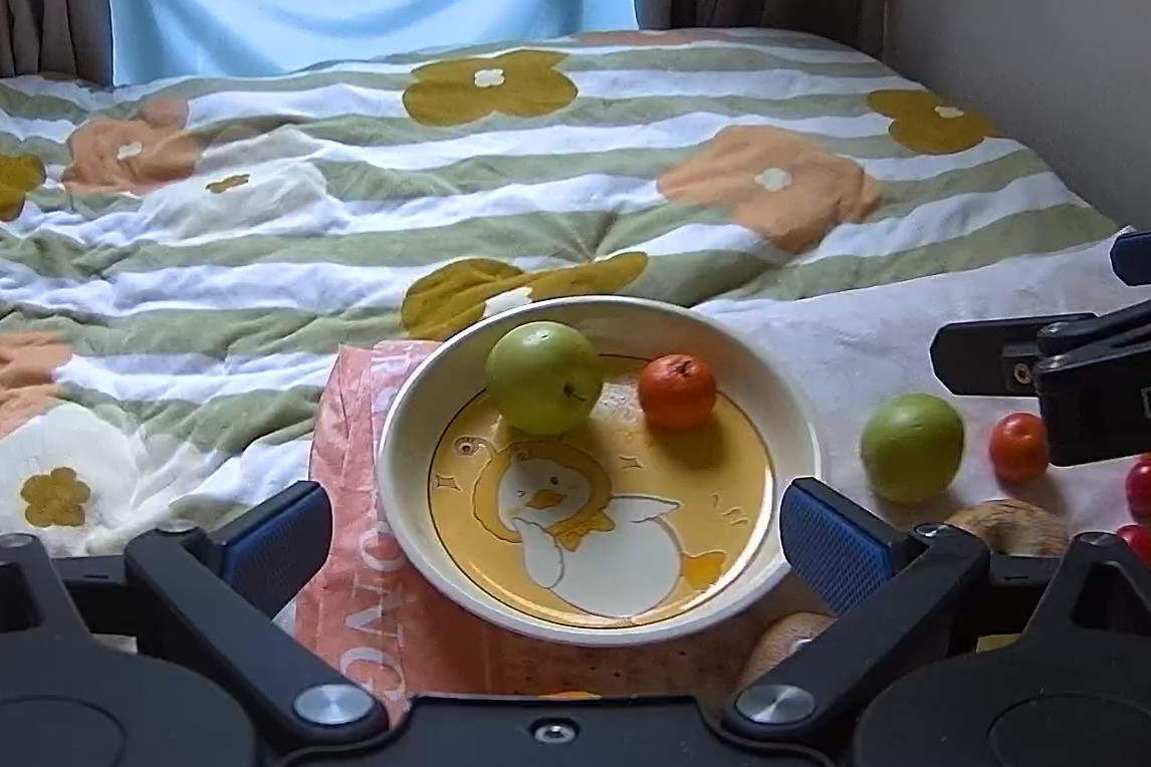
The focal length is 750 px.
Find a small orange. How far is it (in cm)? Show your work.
Position in the image: (677, 393)
Edges: (636, 396), (716, 389)
Size in the image = √((716 − 636)² + (396 − 389)²) = 80 px
Physical size ≈ 3.9 cm
Distance = focal length × physical size / size in the image = 750 × 3.9 / 80 = 36.6 cm
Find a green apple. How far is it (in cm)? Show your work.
Position in the image: (543, 377)
Edges: (490, 351), (595, 404)
Size in the image = √((595 − 490)² + (404 − 351)²) = 118 px
Physical size ≈ 5.5 cm
Distance = focal length × physical size / size in the image = 750 × 5.5 / 118 = 35.0 cm
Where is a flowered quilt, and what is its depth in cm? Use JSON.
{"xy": [371, 185], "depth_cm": 92.8}
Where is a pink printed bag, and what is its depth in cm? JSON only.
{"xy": [361, 586], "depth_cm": 29.7}
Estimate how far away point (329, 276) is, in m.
0.802
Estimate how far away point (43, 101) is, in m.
1.105
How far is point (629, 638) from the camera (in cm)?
25.1
